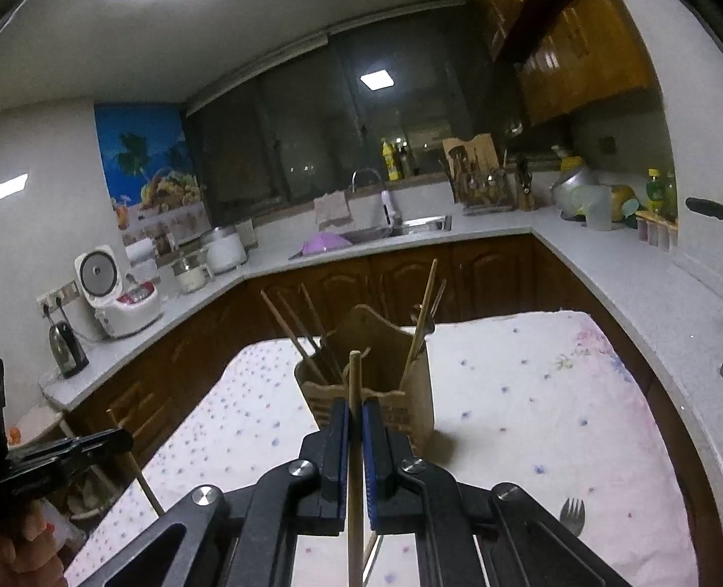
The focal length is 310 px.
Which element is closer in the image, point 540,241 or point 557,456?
point 557,456

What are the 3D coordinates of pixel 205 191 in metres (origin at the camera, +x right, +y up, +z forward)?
(-1.257, 0.868, 2.229)

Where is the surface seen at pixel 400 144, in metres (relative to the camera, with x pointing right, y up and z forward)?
(0.244, 0.918, 1.758)

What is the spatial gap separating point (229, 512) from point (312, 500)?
2.2 cm

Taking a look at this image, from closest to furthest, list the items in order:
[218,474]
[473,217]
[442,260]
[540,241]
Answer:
[218,474] → [540,241] → [442,260] → [473,217]

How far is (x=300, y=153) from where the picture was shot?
199.1 centimetres

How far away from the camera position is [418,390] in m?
0.319

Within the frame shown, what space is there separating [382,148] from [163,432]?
6.332 feet

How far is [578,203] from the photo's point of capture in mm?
957

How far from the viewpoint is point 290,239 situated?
2.056m

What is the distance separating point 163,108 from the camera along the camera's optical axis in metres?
1.778

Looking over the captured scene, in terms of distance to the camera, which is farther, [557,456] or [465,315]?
[465,315]

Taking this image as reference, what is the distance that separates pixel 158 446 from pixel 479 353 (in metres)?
1.191

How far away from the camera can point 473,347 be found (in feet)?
1.750

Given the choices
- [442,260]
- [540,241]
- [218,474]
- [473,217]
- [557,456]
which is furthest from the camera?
[473,217]

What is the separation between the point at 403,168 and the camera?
172.1 cm

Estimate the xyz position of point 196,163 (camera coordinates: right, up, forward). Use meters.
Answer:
(-1.325, 1.098, 2.137)

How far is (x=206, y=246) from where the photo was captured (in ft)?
5.727

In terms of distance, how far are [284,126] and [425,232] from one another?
1353mm

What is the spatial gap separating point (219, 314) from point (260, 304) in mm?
272

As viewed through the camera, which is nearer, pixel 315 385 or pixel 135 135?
pixel 315 385

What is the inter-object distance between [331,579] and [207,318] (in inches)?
52.20

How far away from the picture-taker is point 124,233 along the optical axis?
4.966ft
